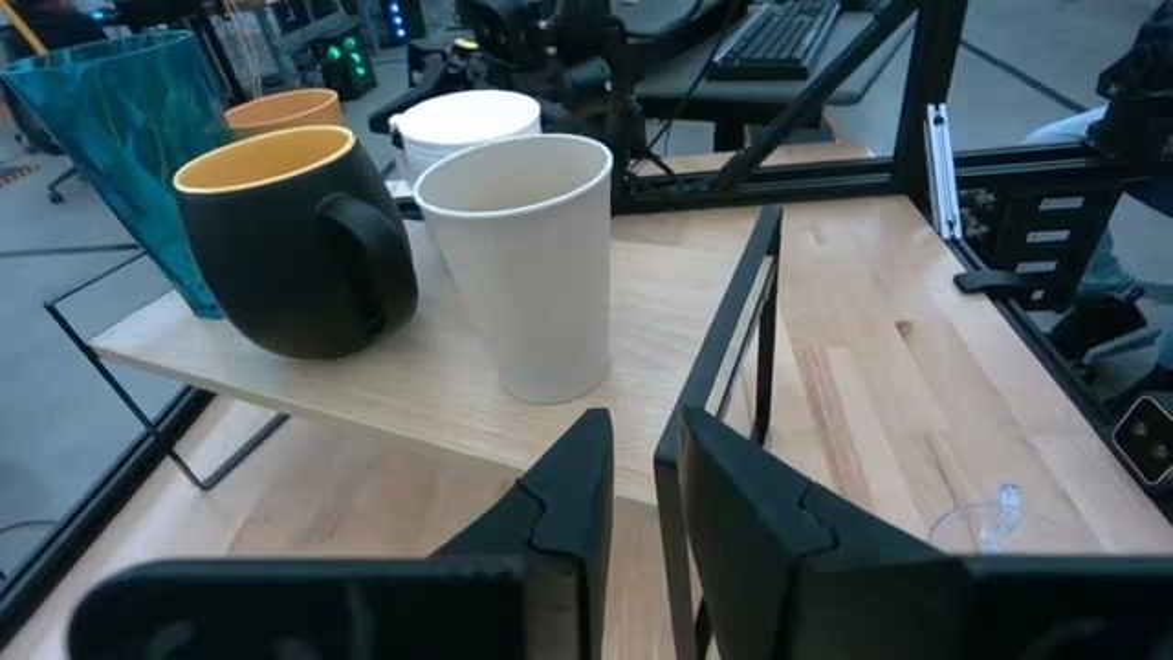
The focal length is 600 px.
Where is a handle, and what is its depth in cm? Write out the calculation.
Pixel: (380, 274)
Opposite edges: (351, 197), (394, 306)
Size in pixels = √((394 - 351)² + (306 - 197)²) = 117 px
Physical size ≈ 5.4 cm
Distance = focal length · physical size / size in pixels = 600 · 5.4 / 117 = 27.7 cm
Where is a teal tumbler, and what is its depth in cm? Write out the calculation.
Pixel: (120, 94)
Opposite edges: (104, 199), (220, 103)
Size in pixels = √((220 - 104)² + (199 - 103)²) = 151 px
Physical size ≈ 8.4 cm
Distance = focal length · physical size / size in pixels = 600 · 8.4 / 151 = 33.4 cm
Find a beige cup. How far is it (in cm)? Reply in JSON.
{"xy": [303, 107], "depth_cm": 42.0}
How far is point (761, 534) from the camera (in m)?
0.066
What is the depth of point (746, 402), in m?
0.479
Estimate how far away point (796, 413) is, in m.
0.465
